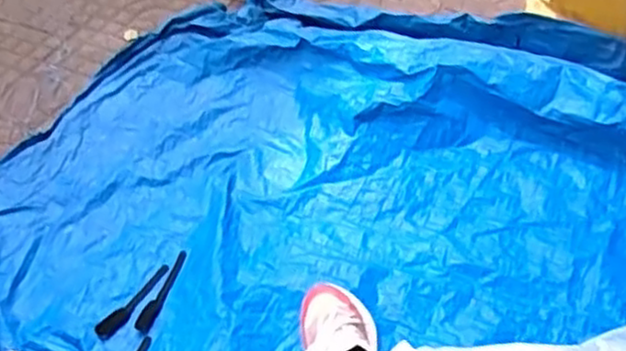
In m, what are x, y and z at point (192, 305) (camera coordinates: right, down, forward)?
(-0.168, 0.182, 1.017)

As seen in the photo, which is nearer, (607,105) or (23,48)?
(607,105)

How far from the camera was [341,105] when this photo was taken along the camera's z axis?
50.08 inches

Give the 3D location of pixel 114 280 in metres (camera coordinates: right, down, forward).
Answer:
(-0.294, 0.156, 1.078)

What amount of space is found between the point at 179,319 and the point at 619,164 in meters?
0.730

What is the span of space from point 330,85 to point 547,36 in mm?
395

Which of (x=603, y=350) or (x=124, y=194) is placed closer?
(x=603, y=350)

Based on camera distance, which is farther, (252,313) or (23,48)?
(23,48)

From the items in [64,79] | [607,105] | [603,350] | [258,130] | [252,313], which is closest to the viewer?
[603,350]

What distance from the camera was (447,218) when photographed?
1117mm

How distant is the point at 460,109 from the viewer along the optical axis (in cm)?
122.6

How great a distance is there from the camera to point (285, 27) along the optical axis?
143.0 centimetres

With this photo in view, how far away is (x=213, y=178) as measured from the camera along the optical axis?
3.961 feet

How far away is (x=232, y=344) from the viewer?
0.962 metres

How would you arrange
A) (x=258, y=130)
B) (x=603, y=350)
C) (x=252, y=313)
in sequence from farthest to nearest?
(x=258, y=130)
(x=252, y=313)
(x=603, y=350)

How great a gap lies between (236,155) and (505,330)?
1.733 feet

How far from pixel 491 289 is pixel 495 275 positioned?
0.025 metres

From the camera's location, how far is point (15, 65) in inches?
58.33

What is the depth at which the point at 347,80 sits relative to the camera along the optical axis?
1304mm

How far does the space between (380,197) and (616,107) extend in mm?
395

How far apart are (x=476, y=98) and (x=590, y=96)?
0.582 feet

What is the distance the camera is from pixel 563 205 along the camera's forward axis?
3.686 feet

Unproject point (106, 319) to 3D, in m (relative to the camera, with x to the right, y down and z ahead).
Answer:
(-0.292, 0.203, 1.026)
